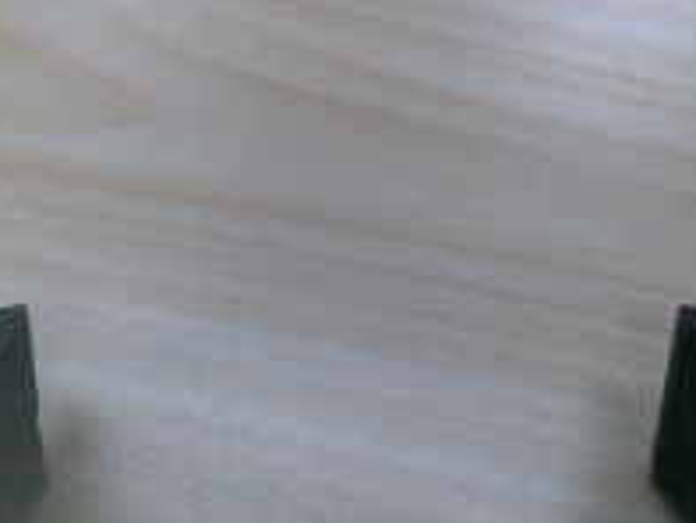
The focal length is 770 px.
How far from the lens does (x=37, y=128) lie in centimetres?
12.7

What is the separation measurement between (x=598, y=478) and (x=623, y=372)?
0.65 inches

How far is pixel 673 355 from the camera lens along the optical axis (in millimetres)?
91

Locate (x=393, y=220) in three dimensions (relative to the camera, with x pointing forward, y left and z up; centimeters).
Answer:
(12.3, -0.7, 0.6)

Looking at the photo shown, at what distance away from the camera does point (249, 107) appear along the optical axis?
0.434 ft

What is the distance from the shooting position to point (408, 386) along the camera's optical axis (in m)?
0.108

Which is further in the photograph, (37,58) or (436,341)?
(37,58)

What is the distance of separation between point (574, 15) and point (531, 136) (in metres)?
0.031

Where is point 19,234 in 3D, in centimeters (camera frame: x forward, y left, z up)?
(11.6, 5.1, 0.4)

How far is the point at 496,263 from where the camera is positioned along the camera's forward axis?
12.0 centimetres

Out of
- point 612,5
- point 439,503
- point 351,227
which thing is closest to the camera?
point 439,503

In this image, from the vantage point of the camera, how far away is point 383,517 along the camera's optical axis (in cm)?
9.9

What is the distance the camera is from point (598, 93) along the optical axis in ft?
0.456

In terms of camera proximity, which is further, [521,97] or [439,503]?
[521,97]

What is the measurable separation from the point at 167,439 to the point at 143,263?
2.8cm

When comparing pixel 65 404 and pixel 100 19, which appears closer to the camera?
pixel 65 404

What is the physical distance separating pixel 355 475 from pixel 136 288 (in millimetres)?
42

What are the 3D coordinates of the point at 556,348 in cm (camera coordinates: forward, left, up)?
(11.3, -3.0, -1.3)

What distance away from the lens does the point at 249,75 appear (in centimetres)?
13.6

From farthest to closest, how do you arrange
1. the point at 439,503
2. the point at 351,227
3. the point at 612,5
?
the point at 612,5
the point at 351,227
the point at 439,503

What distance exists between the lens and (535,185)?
0.128 meters

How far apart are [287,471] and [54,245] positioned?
0.050 metres

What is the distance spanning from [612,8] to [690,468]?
94 mm
